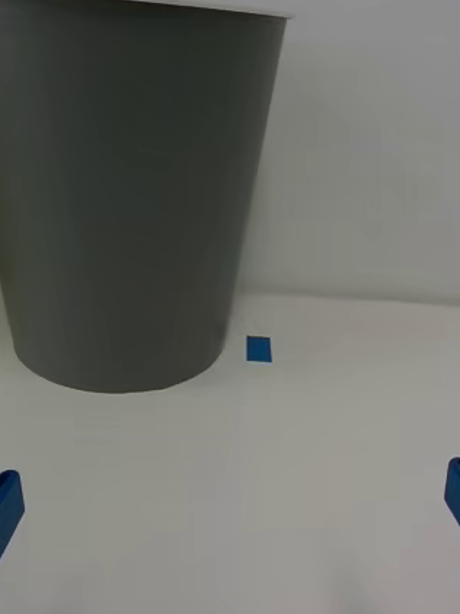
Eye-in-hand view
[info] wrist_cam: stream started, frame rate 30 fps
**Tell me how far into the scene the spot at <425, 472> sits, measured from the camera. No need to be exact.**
13 in.

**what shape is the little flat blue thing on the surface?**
roughly square

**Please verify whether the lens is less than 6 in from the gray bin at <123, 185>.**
No.

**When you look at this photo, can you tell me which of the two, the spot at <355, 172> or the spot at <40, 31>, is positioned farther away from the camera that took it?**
The spot at <355, 172>.

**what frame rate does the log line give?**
30 fps

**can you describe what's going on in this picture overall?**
a dark gray tapered container stands on a plain white surface in front of a pale wall. a small flat blue piece lies on the surface just to its right. blue gripper tips poke in at the left and right edges.

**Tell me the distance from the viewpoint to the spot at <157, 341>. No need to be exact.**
14 in.

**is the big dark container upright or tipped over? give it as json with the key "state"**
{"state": "upright"}

